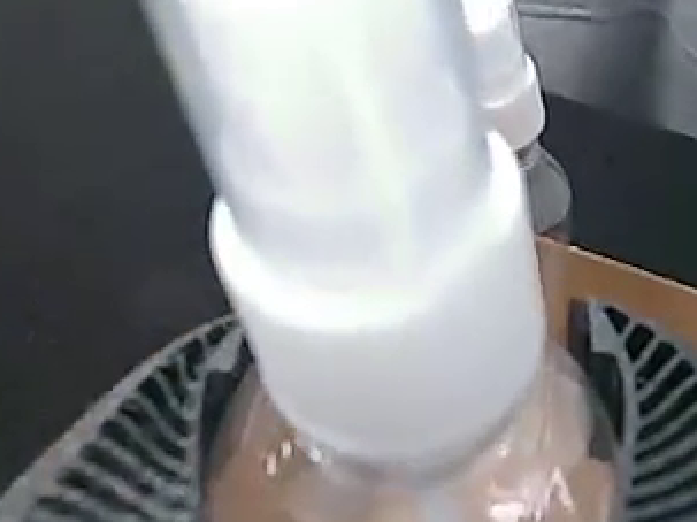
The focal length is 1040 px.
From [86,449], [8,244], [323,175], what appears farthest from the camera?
[8,244]

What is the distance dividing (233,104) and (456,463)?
46 millimetres

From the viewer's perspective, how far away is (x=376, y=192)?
3.36 inches

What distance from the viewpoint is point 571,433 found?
0.110 metres

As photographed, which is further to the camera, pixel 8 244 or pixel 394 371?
pixel 8 244

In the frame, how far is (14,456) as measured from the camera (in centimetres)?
31.9

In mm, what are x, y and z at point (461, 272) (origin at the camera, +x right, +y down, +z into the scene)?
(10, 1, 93)

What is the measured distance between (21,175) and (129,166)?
4.0 cm

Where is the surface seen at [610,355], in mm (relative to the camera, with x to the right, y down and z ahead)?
(29, 10, 114)

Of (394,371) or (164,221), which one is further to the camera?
(164,221)

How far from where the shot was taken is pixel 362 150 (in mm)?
82

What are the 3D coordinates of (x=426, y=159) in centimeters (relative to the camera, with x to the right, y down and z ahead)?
(0.6, -0.8, 8.6)

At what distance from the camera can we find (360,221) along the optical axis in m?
0.087

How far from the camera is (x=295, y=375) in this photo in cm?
10.0

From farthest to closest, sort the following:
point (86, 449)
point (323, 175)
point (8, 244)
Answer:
point (8, 244) → point (86, 449) → point (323, 175)

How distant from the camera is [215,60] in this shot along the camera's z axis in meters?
0.078

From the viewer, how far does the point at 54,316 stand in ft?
1.167

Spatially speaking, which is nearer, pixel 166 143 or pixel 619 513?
pixel 619 513

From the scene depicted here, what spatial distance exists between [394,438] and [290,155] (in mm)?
33

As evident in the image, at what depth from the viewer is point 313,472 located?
0.111 m

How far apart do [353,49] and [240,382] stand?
5.2 centimetres

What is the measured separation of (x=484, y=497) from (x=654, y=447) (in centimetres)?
1.8
